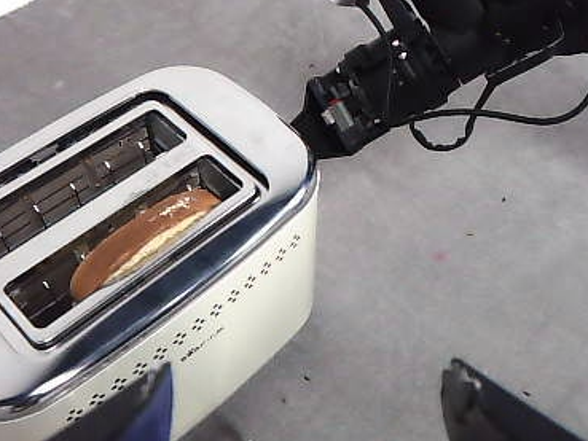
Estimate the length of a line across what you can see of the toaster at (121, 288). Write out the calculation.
True size ≈ 21.6 cm
Edge pixels: (31, 137), (200, 419)
Size in the image = √((200 - 31)² + (419 - 137)²) = 329 px
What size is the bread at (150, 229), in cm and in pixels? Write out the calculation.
True size ≈ 10.0 cm
Edge pixels: (71, 292), (203, 189)
Size in the image = √((203 - 71)² + (292 - 189)²) = 167 px
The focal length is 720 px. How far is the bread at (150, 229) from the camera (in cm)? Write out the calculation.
Distance from the camera = focal length × true size / size in the image = 720 × 10.0 / 167 = 43.1 cm
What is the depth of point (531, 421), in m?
0.104
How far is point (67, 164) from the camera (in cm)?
44.2
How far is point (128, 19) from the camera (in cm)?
78.1
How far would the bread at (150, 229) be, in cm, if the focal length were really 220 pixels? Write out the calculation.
Distance from the camera = focal length × true size / size in the image = 220 × 10.0 / 167 = 13.2 cm
